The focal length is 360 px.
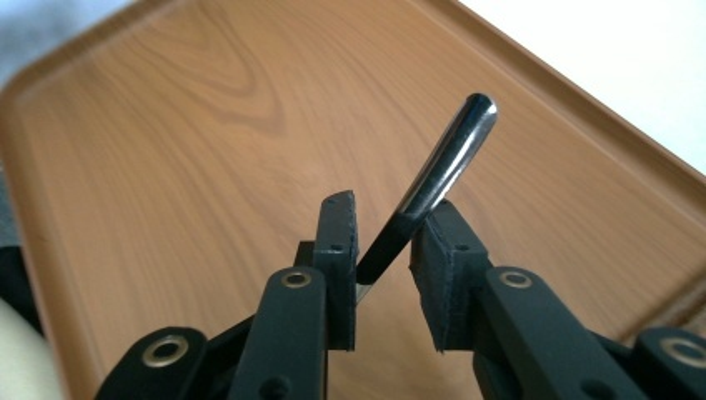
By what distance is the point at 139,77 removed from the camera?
9.17 inches

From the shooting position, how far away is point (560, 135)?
0.174 metres

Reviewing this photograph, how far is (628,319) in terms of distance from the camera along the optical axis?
0.140 metres

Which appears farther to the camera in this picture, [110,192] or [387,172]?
[110,192]

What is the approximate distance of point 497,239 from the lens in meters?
0.159

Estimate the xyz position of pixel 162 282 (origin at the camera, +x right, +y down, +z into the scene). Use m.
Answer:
(-0.092, 0.040, 0.175)

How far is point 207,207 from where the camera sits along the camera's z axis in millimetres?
187

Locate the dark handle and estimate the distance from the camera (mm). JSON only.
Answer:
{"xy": [450, 150], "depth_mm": 81}

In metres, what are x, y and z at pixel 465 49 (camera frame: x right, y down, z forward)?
(0.065, -0.086, 0.203)

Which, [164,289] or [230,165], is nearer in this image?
[164,289]

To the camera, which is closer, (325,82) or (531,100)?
(531,100)

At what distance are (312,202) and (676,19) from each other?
0.218m

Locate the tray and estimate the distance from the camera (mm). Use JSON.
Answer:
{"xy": [207, 125], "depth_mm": 208}

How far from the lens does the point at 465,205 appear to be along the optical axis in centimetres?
16.7

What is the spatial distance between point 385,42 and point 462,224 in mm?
162

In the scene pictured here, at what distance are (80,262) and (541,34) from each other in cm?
28.0

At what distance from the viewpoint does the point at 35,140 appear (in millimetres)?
225

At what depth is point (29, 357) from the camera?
181 mm

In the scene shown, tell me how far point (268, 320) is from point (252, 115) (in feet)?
0.548
